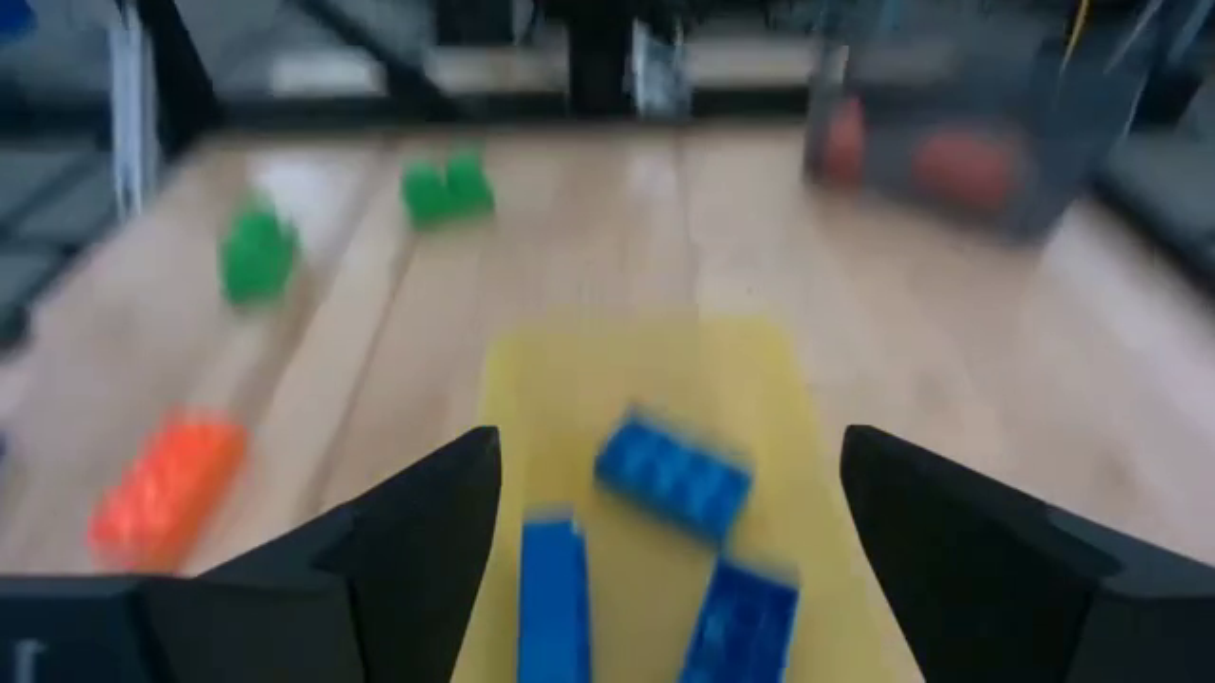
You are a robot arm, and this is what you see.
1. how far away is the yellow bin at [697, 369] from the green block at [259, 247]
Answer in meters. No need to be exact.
0.27
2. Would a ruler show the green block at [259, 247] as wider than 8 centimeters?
No
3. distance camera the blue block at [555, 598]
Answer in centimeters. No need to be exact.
21
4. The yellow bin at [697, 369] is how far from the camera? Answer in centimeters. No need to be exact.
32
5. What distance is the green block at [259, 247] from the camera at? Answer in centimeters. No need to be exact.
37
